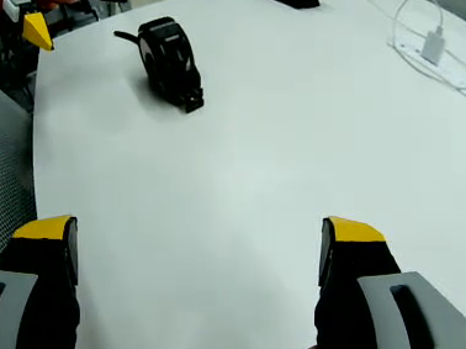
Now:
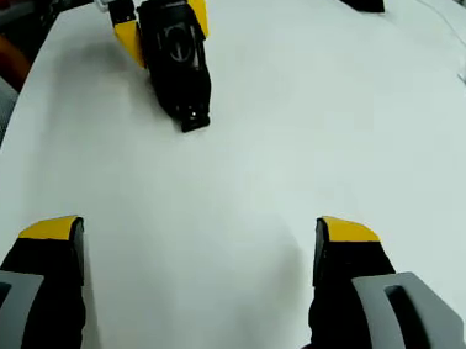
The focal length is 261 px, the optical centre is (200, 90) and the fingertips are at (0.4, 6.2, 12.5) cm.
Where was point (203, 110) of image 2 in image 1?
[198, 95]
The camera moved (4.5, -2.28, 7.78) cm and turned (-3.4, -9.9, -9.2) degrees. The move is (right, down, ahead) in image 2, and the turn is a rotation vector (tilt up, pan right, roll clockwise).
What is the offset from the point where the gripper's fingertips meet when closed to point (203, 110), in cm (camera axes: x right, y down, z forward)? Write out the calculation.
In image 1: (198, 95)
Lens distortion: small
Corrected for the turn = (198, 95) rotated by (3.4, 9.9, 9.2) degrees = (244, 83)
Disparity in x = 244 - 203 = 41 px
Pixels from centre = 244 - 200 = 44 px
Depth = (focal length · move right - pixels from centre · move ahead) / disparity = (261 · 4.5 - 44 · 7.78) / 41 = (1174.5 - 342.32) / 41 = 832.18 / 41 = 20.3 cm
Right of the camera = (x - centre x) · depth / focal length = (203 - 200) · 20.3 / 261 = 0.2 cm
Down from the camera = (y - centre y) · depth / focal length = (110 - 90) · 20.3 / 261 = 1.6 cm
Offset = (right, down, depth) - fingertips = (0.2, 1.6, 20.3) - (0.4, 6.2, 12.5) = (-0.2, -4.6, 7.8) cm
Is that point where the fingertips would close? no
